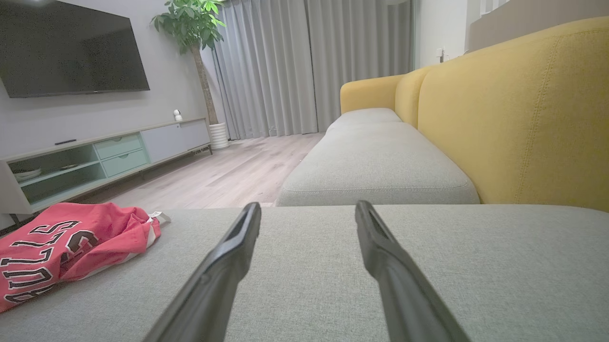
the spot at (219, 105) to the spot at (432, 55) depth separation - 6ft
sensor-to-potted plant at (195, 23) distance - 9ft
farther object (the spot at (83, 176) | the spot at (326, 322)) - The spot at (83, 176)
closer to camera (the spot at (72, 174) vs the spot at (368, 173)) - The spot at (368, 173)
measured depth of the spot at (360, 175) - 2ft
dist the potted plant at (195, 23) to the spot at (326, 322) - 12ft
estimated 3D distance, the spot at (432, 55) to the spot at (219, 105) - 10ft
